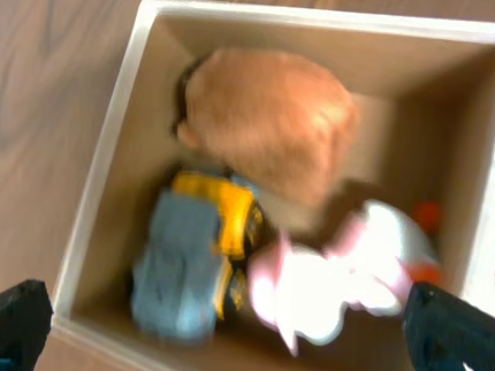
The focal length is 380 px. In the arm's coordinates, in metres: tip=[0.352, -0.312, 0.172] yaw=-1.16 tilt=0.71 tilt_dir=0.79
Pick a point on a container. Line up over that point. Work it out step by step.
Container: pixel (433, 72)
Where the gripper would land: (285, 269)
Offset right in the picture ≈ 0.085 m
Offset up in the picture ≈ 0.107 m
Picture right, in the arm's axes = (cos(yaw), sin(yaw)) = (cos(-1.16), sin(-1.16)) = (0.399, -0.917)
Picture up, in the arm's axes = (-sin(yaw), cos(yaw)) = (0.917, 0.399)
Move = offset right · picture right + offset up · picture up = 0.085 · (0.399, -0.917) + 0.107 · (0.917, 0.399) = (0.132, -0.035) m
New position = tip + move = (0.352, -0.312) + (0.132, -0.035) = (0.484, -0.347) m
Length of the move = √(0.132² + (-0.035)²) = 0.137 m
Lined up before the move (within 0.02 m)? 0.137 ≥ 0.02, so no
